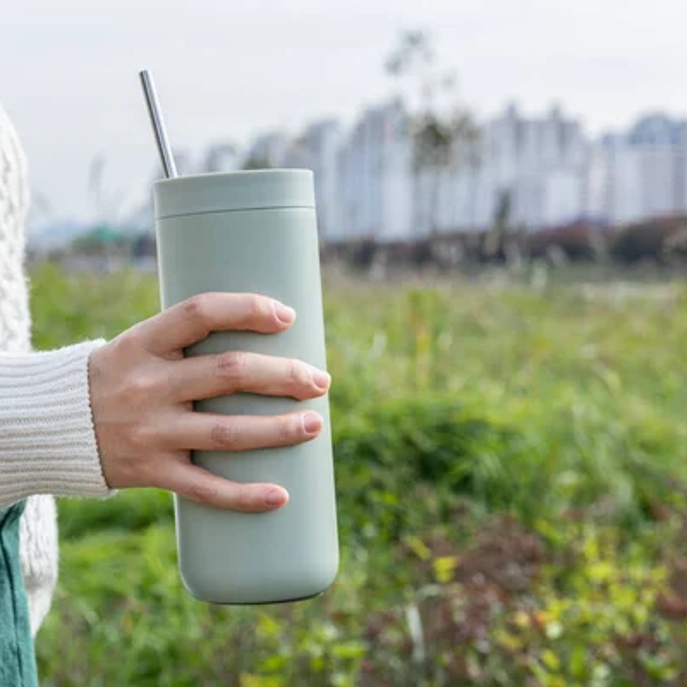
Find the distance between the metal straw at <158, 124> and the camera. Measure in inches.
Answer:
approximately 39.0 inches
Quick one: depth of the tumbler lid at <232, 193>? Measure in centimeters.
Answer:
approximately 90.0 centimeters
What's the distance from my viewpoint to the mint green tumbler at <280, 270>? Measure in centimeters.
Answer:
approximately 90.9 centimeters
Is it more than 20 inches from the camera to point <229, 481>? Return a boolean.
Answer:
true
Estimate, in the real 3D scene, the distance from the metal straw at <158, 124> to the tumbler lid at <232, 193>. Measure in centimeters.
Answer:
approximately 10.5 centimeters
